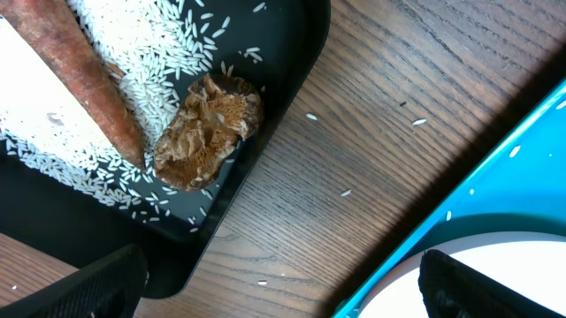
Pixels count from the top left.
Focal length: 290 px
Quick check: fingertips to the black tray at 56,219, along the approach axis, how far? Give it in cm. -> 6.8 cm
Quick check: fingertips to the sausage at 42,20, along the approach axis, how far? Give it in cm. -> 7.0 cm
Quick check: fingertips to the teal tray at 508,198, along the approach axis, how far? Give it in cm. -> 6.1 cm
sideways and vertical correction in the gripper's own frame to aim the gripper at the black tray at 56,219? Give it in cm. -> left by 13.8 cm, down by 3.6 cm
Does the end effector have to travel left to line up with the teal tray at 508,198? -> no
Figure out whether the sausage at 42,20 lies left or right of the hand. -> left
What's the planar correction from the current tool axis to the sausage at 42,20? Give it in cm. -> left by 10.7 cm, up by 7.2 cm
